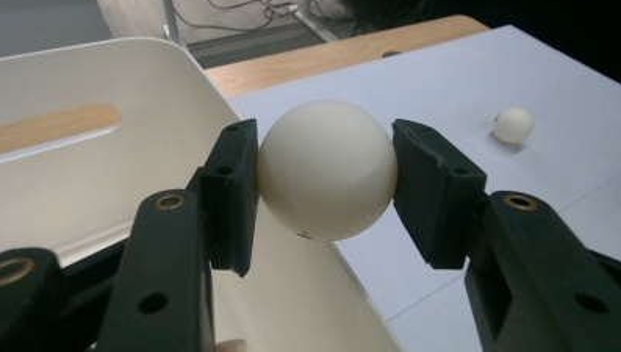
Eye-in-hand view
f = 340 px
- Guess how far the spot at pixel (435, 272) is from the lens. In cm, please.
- The depth is 27.7 centimetres.
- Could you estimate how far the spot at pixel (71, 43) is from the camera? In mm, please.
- Around 1441 millimetres.
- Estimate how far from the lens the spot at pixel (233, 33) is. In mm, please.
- 1883 millimetres from the camera.
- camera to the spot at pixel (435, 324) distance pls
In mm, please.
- Close to 248 millimetres.
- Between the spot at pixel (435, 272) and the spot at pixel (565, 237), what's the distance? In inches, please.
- roughly 9.0 inches
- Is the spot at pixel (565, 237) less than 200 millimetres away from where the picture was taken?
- Yes.
